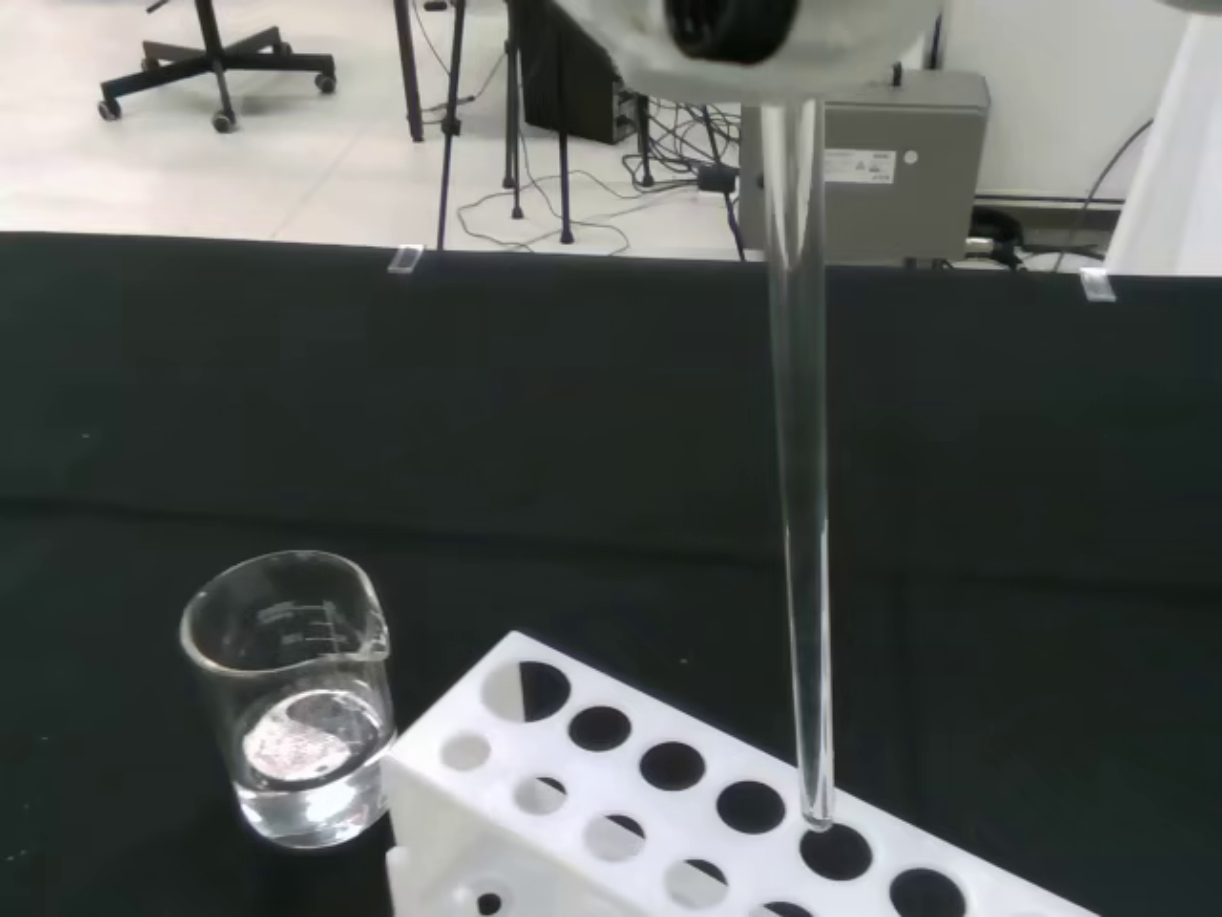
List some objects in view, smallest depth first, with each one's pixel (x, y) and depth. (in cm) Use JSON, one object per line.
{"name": "white test tube rack", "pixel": [541, 784], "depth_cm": 37.1}
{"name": "glass beaker", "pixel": [289, 650], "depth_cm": 47.2}
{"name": "gray metal box", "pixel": [902, 165], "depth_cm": 216.9}
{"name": "black computer case", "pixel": [598, 106], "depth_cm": 302.5}
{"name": "black office chair", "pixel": [264, 50], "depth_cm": 365.1}

